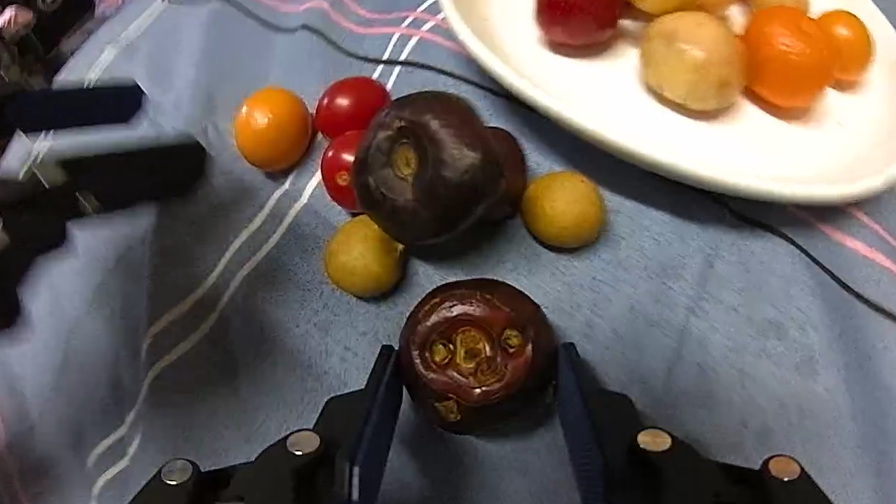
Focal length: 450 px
Along the image's vertical axis, the round tan-yellow fruit at pixel (691, 57) is displaced from the olive-green round fruit at pixel (561, 206) in this direction: up.
The olive-green round fruit at pixel (561, 206) is placed, relative to the white plate at pixel (857, 140), to the left in this shot.
The round tan-yellow fruit at pixel (691, 57), as compared with the white plate at pixel (857, 140), is found further to the left in the image.
The way the white plate at pixel (857, 140) must go, vertically in the frame, to land at the round tan-yellow fruit at pixel (691, 57) is up.
